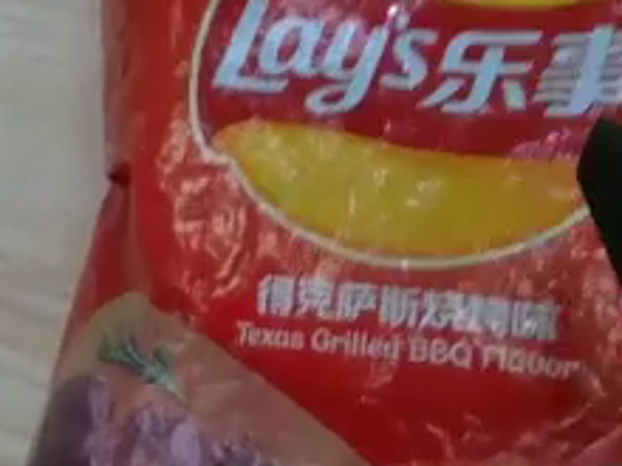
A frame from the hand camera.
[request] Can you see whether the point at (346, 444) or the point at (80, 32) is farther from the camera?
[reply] The point at (80, 32), I'd say.
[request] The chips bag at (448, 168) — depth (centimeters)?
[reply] Estimated at 17.1 cm.
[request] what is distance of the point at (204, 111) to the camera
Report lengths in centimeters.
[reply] About 17.3 cm.
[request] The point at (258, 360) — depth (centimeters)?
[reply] Its depth is about 16.2 cm.
